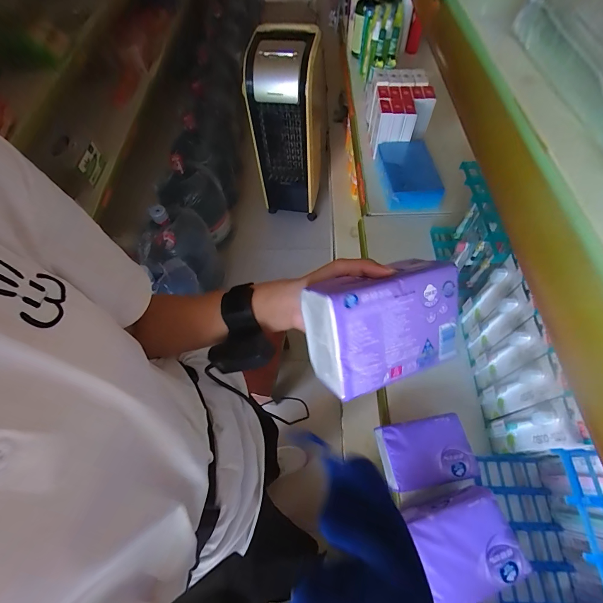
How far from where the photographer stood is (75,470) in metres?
0.178

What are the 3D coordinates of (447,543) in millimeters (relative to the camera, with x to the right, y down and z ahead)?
(181, 300, 390)

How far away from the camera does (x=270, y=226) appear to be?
1.772m

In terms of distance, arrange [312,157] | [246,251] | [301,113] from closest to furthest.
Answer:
[301,113] < [312,157] < [246,251]

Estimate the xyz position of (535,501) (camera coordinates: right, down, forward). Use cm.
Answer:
(39.0, 33.3, 52.3)

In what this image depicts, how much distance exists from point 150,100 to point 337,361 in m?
1.915

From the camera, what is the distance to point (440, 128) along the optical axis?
920 mm

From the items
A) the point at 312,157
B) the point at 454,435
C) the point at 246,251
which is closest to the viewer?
the point at 454,435

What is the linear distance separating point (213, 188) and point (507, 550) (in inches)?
56.31

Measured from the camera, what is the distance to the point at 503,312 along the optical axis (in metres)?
0.503

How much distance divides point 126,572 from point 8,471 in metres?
0.123

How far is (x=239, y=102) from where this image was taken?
1915mm

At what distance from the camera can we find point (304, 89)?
1.192 meters

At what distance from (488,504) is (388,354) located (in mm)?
316

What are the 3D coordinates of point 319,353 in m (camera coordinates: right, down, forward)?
(0.017, 0.049, 0.298)

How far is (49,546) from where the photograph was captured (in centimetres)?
14.9

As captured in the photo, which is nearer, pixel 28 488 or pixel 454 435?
pixel 28 488

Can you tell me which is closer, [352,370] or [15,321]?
[15,321]

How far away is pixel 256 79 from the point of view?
1.225 metres

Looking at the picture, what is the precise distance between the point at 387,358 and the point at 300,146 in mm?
1338

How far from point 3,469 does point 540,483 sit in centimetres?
71.1

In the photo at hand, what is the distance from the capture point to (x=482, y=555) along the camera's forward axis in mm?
387

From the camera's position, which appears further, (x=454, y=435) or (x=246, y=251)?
(x=246, y=251)
